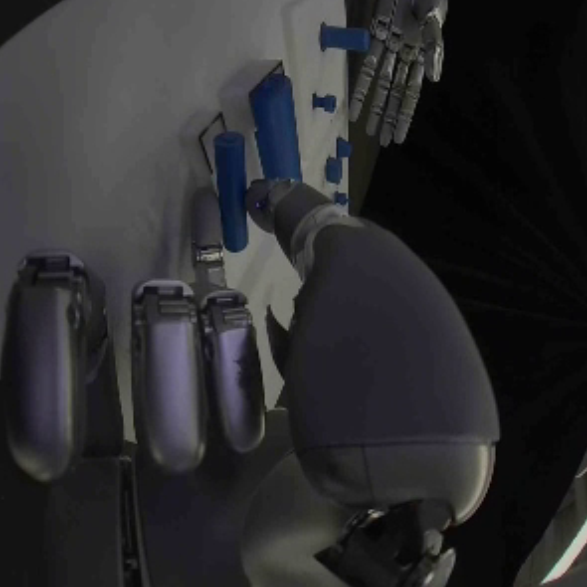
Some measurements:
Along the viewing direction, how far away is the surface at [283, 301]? 27.4cm.
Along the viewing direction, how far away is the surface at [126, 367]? 11.4cm.
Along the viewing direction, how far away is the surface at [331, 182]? 29.4cm.
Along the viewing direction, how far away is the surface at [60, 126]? 5.9cm.
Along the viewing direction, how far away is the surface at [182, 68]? 9.5cm.
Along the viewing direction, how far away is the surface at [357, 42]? 17.9cm.
